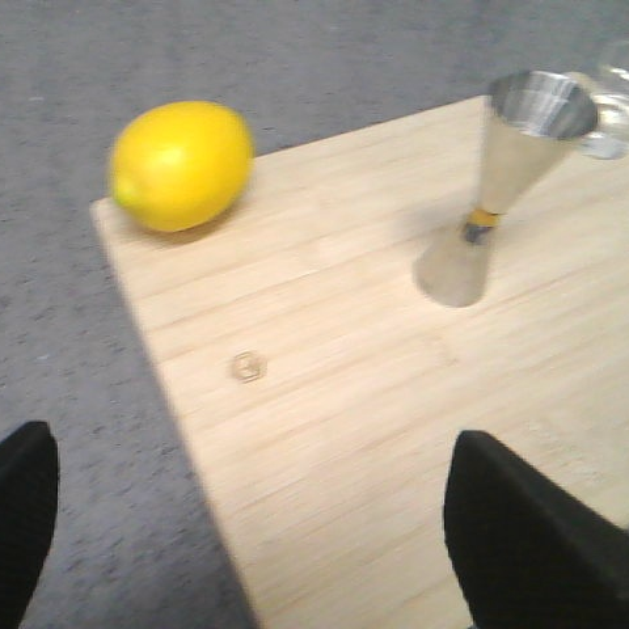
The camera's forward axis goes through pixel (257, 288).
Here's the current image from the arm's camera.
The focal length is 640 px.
Operator: What is the position of the lemon expressed in the camera frame? Axes: x right, y down, z forward. Answer in cm.
Robot: (-3.7, -6.4, 31.9)
Operator: so where's the jigger relative to the camera? x, y, z please, in cm, axes x right, y down, z forward.
Robot: (12.4, -7.7, 28.5)
